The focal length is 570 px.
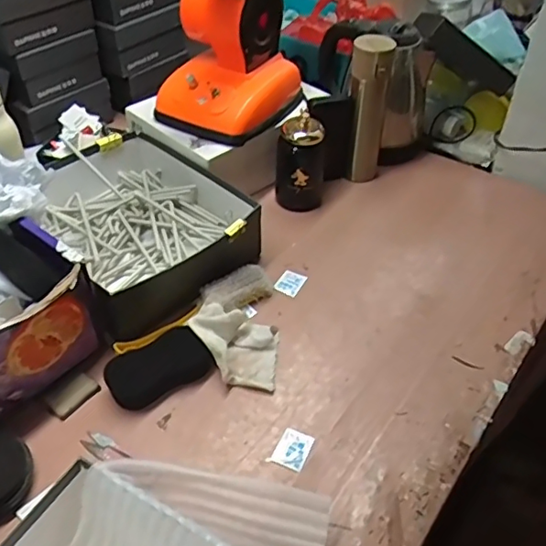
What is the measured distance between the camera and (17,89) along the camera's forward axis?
971 mm

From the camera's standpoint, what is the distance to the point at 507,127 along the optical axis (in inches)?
37.76

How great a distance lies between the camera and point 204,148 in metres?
0.868

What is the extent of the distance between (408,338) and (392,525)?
25.2cm

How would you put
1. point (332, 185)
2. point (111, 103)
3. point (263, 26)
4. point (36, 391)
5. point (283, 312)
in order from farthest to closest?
point (111, 103) > point (332, 185) > point (263, 26) > point (283, 312) > point (36, 391)

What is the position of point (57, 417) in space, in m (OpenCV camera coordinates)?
(-0.251, 0.168, 0.663)

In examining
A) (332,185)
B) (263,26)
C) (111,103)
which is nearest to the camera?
(263,26)

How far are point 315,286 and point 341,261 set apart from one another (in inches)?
2.28

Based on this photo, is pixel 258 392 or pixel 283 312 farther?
pixel 283 312

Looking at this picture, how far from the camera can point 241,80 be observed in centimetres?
87.0

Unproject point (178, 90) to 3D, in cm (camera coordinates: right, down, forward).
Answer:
(-14.8, -28.5, 88.7)

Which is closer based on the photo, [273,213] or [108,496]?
[108,496]

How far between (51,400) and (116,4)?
2.285ft

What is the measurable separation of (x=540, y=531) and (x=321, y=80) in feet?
3.335

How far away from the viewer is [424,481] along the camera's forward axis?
0.607m

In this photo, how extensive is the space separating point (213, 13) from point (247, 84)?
11.2cm

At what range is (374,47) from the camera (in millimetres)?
827

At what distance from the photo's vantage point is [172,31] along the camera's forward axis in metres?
1.096

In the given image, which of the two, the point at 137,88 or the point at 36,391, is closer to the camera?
the point at 36,391

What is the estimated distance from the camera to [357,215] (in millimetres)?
931

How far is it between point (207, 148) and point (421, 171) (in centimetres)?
41.0

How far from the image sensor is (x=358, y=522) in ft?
1.888

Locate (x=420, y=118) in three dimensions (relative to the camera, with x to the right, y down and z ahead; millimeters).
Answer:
(264, -277, 1024)
